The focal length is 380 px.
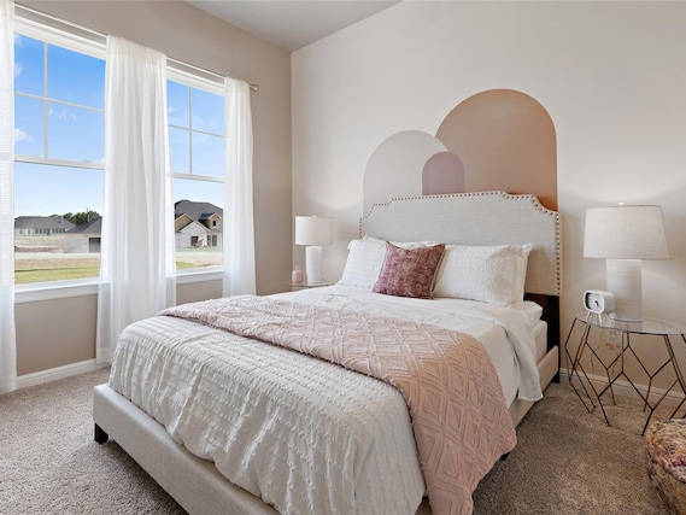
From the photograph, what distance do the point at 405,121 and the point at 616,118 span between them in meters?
1.52

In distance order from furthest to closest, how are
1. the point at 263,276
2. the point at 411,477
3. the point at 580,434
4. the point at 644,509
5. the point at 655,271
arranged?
the point at 263,276 → the point at 655,271 → the point at 580,434 → the point at 644,509 → the point at 411,477

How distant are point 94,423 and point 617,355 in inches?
123

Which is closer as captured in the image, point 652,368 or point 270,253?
point 652,368

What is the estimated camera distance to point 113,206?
2804 millimetres

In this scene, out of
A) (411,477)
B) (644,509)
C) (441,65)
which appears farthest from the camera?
(441,65)

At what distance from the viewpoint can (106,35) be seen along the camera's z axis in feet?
9.15

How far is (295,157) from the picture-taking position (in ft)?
14.0

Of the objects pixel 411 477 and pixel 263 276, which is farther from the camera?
pixel 263 276

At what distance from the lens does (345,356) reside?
131 centimetres

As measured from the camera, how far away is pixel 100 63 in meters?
2.92

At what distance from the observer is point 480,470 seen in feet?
4.28

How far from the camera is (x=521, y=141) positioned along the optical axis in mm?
2825

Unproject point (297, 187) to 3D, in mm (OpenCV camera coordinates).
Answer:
(-521, -785, 4260)

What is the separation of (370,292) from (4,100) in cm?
268

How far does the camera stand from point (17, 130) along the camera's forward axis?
255 centimetres

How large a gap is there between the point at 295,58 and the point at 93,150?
7.77 feet

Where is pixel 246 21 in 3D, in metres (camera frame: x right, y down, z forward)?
(-0.92, -2.24, 3.57)

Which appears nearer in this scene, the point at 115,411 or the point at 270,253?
the point at 115,411

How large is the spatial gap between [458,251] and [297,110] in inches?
102

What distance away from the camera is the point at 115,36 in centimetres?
281

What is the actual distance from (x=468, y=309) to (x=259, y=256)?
2444mm

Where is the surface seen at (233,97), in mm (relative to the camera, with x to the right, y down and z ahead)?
(-1065, -1549, 3641)
